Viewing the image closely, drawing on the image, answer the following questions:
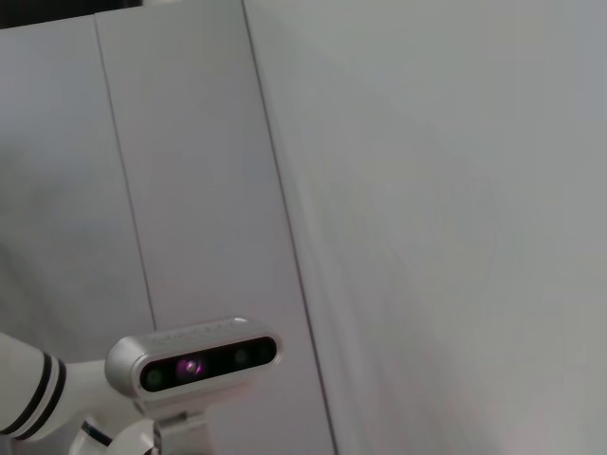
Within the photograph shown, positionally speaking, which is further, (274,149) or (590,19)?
(274,149)

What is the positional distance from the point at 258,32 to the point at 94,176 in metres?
0.47

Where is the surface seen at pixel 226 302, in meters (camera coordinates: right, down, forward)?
(-0.174, 0.154, 1.190)

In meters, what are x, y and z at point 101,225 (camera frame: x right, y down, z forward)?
(-0.423, -0.008, 1.169)

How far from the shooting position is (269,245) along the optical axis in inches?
47.58

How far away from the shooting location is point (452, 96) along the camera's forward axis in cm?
69.0

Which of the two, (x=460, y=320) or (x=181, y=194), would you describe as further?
(x=181, y=194)

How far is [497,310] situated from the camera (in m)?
0.71

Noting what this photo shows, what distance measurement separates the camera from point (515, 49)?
0.58 meters

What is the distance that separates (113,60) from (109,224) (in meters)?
0.34

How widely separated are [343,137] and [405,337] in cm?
34.5

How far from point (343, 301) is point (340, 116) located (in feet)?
1.15

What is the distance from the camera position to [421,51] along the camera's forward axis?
729 millimetres

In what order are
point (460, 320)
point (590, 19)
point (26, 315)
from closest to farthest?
point (590, 19), point (460, 320), point (26, 315)

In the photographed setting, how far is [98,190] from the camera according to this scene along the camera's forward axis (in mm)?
1173

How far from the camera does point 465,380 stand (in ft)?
2.60

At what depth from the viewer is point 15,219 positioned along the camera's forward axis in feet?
3.78

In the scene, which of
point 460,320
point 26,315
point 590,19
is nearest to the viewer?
point 590,19

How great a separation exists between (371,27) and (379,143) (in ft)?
0.54

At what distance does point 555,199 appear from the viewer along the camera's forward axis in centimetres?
57.8

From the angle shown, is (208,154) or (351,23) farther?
(208,154)

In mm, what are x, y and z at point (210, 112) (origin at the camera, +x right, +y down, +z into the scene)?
(-211, -246, 1214)

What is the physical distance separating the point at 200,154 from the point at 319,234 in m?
0.31
